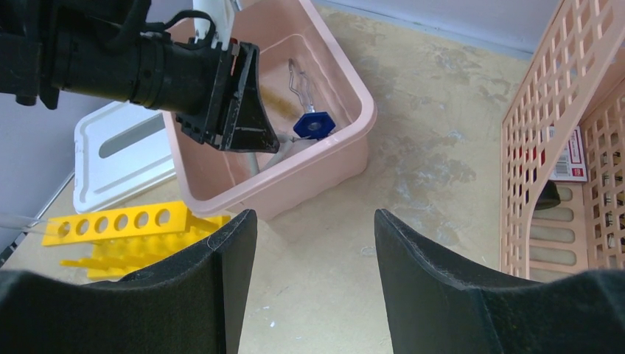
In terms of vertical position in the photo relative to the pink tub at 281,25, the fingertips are further down.
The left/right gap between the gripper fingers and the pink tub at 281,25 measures 2.2 inches to the left.
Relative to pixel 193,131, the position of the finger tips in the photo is lower.
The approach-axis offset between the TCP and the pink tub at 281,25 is 16.1 inches.
